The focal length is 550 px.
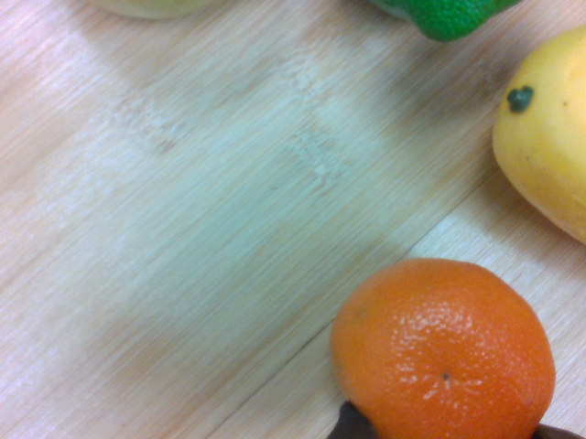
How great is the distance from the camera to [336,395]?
176 millimetres

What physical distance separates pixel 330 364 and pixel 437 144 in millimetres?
78

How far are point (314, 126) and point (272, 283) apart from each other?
2.03 inches

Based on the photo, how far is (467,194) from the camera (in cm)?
18.1

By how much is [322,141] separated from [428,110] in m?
0.04

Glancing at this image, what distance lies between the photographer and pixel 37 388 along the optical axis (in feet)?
0.55

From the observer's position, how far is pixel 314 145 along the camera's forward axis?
6.92 inches

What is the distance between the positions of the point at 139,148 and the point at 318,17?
7.0 centimetres

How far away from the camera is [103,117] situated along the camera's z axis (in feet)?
0.56

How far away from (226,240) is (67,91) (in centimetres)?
6.6

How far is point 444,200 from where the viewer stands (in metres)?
0.18

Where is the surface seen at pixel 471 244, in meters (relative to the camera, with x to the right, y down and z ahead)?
(0.058, 0.008, 0.180)

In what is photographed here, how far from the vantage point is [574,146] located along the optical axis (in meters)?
0.13

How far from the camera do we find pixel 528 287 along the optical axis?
0.18 m

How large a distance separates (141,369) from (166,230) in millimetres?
43

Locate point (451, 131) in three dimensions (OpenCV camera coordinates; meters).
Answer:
(0.052, -0.029, 0.180)

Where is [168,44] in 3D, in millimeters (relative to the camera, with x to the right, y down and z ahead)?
(-38, -55, 173)

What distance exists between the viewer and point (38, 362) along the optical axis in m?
0.17
